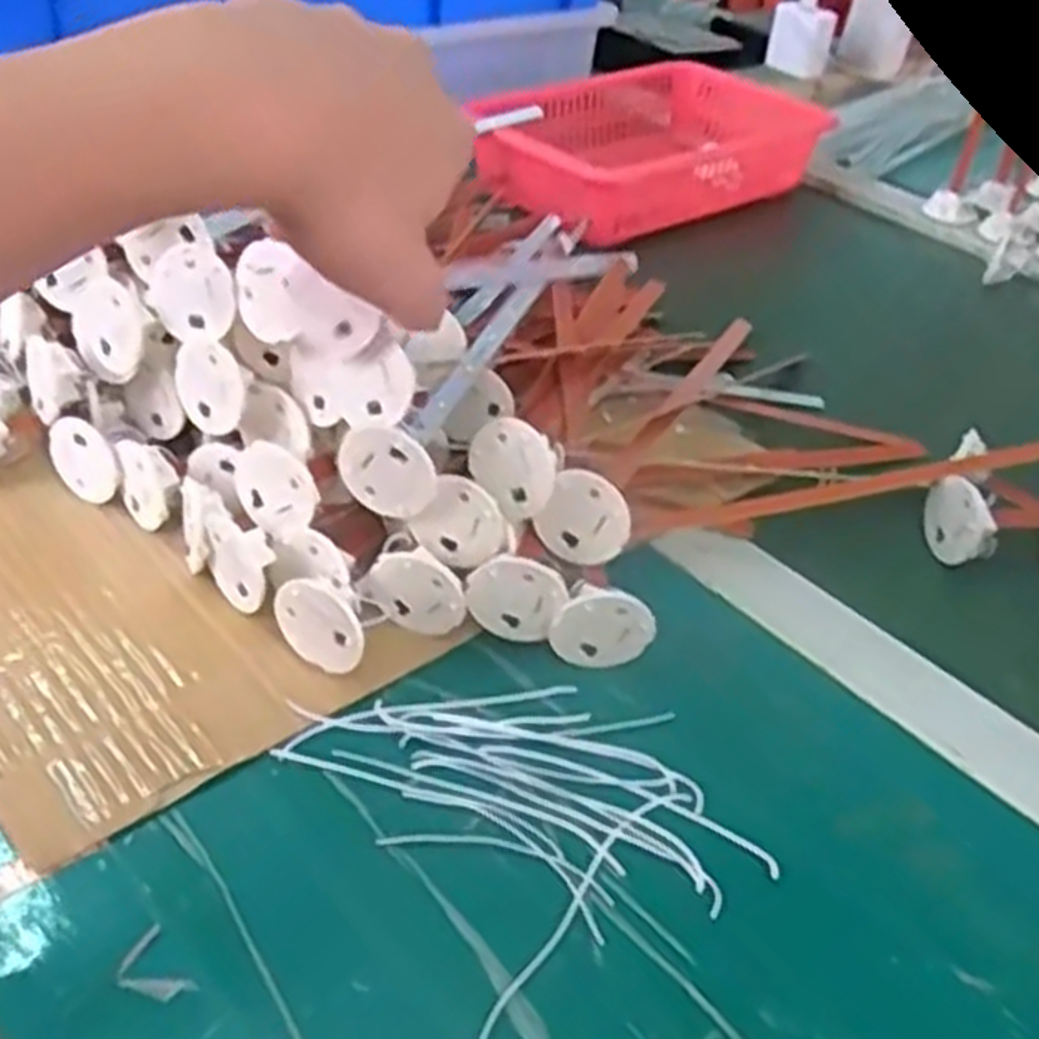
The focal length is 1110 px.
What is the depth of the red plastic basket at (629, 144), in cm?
83.4
